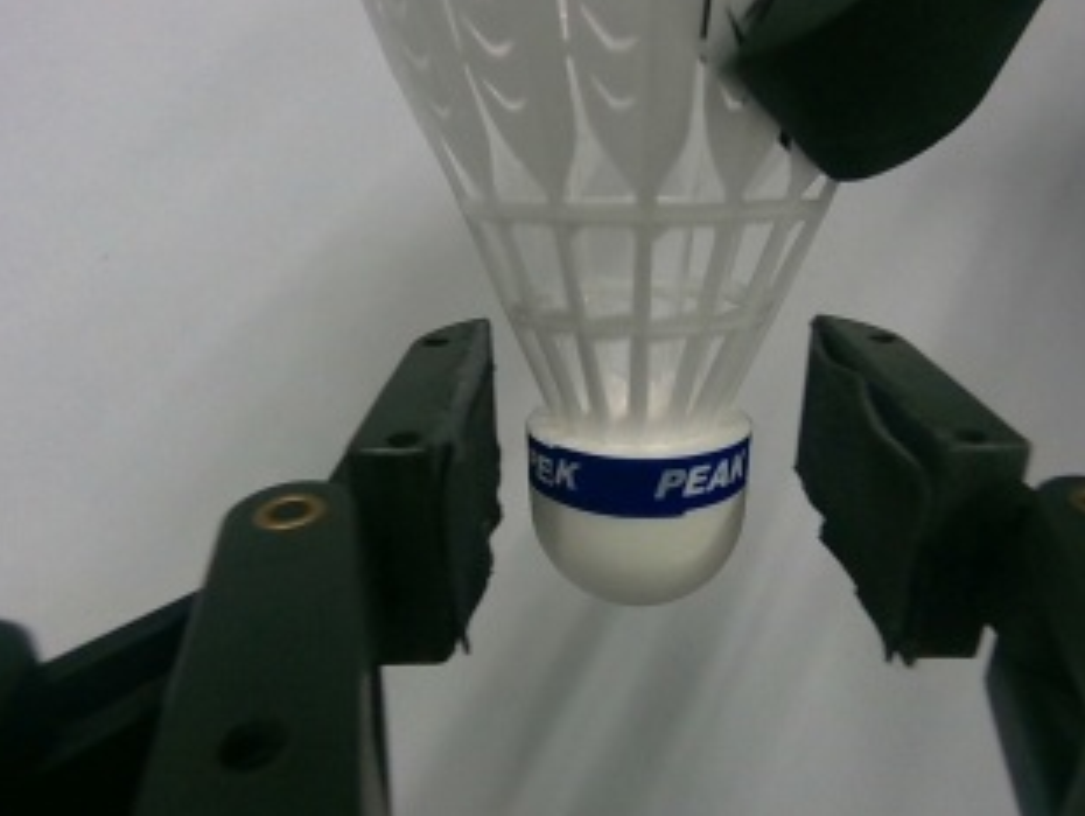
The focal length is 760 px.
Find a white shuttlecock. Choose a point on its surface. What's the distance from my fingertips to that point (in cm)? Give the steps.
Where the fingertips would meet: pixel (632, 377), depth ≈ 10.8 cm
White shuttlecock: pixel (642, 204), depth ≈ 6.2 cm
Forward = object depth − fingertip depth = 6.2 − 10.8 = -4.6 cm
Right of the fingertips ≈ -0.1 cm
Down from the fingertips ≈ -1.2 cm
Total distance = √(forward² + right² + down²) = √((-4.6)² + (-0.1)² + (-1.2)²) = 4.8 cm
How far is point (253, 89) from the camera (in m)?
0.20
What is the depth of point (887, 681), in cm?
15.3
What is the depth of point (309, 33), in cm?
21.0
